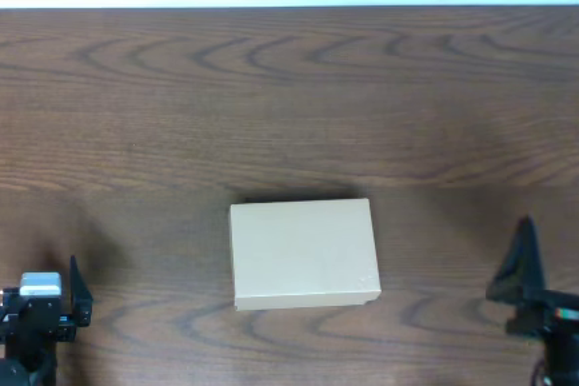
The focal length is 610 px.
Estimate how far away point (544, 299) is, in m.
0.486
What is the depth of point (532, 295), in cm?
48.6
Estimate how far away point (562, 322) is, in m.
0.478
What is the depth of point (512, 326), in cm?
52.4
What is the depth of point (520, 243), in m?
0.537
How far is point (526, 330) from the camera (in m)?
0.514
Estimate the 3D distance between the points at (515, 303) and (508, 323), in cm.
2.5
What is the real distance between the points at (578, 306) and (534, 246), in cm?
5.8
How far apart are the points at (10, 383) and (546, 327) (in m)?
0.484
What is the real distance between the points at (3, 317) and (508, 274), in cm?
52.1
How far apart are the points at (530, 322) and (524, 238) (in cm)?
7.3
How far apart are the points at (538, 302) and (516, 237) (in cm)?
6.8
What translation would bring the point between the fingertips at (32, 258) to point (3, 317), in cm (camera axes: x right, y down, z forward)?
-0.8, 6.2, -7.8
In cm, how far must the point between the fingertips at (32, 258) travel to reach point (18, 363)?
18.9
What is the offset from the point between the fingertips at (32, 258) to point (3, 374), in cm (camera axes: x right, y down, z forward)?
2.4, 10.6, -16.3
